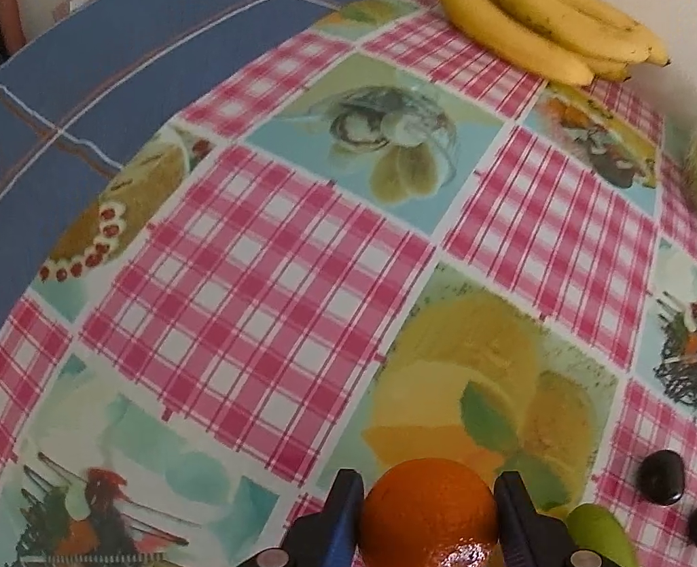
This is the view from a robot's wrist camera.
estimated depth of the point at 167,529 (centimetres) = 12.8
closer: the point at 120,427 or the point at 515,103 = point at 120,427
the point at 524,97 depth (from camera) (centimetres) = 26.7
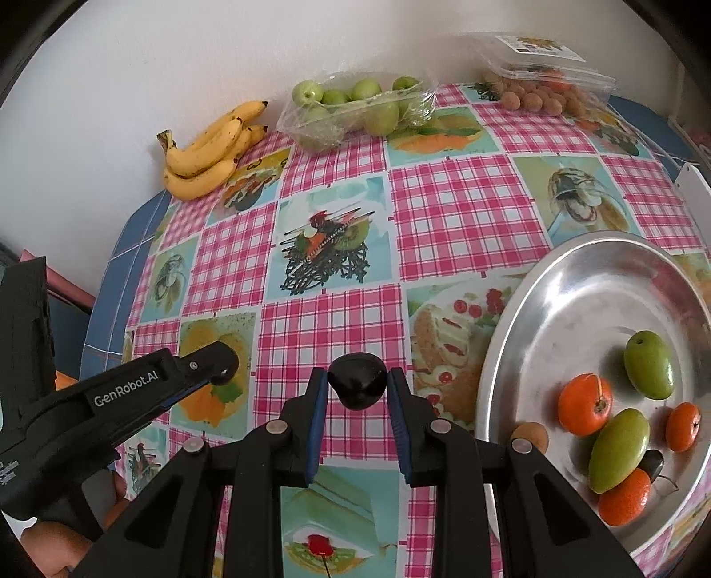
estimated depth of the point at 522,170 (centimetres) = 19.2
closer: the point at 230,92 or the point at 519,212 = point at 519,212
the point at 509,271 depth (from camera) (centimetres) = 17.0
